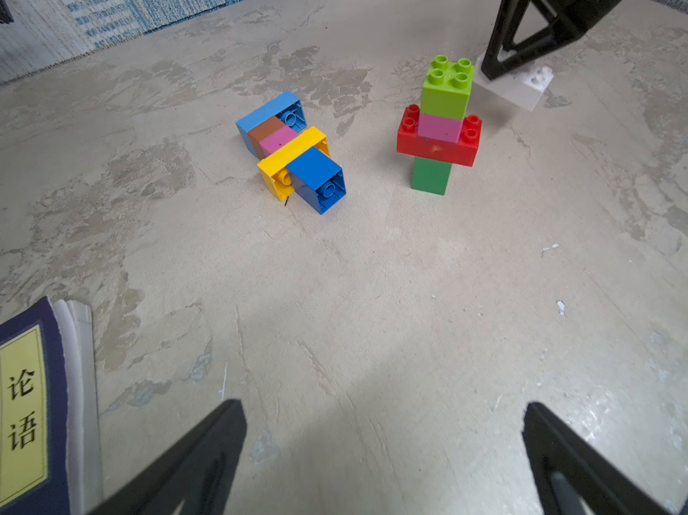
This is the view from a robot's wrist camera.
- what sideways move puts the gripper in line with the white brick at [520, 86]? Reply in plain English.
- Something like 12.1 centimetres right.
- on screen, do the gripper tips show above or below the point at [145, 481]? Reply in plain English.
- In the picture, the gripper tips are above the point at [145, 481].
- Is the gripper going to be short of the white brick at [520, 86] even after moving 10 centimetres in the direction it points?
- yes
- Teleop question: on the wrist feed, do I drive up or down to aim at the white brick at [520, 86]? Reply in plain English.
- The answer is up.
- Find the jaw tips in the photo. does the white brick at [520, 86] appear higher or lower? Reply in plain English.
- The white brick at [520, 86] is higher in the photo.
